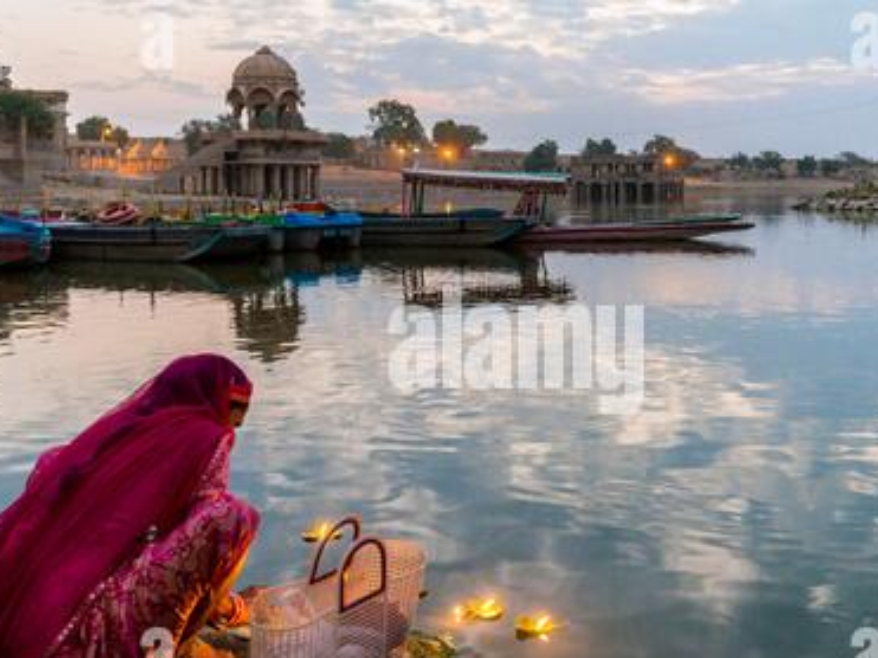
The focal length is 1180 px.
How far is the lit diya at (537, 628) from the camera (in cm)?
589.5
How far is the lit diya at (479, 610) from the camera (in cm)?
613.5
